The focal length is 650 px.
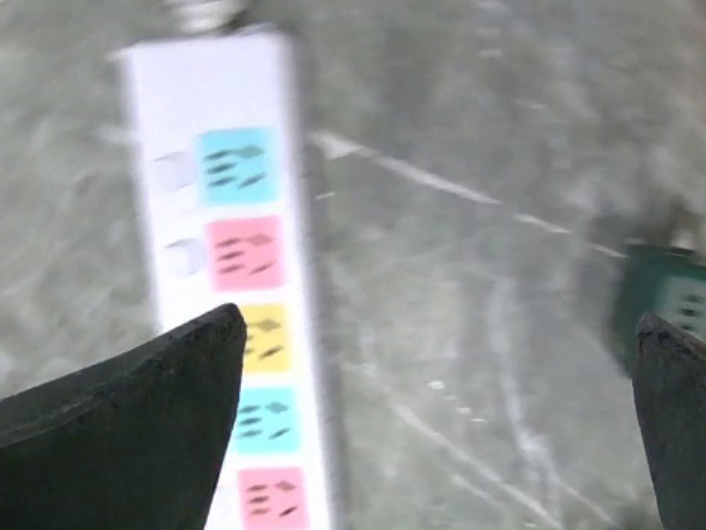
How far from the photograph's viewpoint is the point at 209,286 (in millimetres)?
330

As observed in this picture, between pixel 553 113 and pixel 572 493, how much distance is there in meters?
0.20

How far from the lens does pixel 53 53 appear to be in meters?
0.36

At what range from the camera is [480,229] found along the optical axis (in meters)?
0.33

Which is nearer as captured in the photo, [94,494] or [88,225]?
[94,494]

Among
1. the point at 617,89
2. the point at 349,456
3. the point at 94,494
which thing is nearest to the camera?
the point at 94,494

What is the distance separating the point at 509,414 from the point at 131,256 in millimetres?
218

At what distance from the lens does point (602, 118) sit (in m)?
0.31

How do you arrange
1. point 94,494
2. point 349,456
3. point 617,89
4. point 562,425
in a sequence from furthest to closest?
point 349,456, point 562,425, point 617,89, point 94,494

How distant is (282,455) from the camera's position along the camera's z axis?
0.34 meters

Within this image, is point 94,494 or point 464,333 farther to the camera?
point 464,333

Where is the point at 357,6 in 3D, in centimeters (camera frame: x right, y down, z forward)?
(0.3, -12.9, 32.4)

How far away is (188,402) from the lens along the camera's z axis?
4.89 inches

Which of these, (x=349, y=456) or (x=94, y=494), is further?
(x=349, y=456)

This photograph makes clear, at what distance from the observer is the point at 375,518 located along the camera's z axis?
36.7cm

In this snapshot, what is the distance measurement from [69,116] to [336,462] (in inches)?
9.03

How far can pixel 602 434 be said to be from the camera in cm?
33.4

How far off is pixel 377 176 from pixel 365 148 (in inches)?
0.62

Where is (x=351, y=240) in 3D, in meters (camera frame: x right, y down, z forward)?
(0.001, -0.013, 0.344)

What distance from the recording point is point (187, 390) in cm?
12.4

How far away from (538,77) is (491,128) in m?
0.03

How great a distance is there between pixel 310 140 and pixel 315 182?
22 mm

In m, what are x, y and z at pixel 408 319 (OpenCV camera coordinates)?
(0.030, 0.029, 0.345)
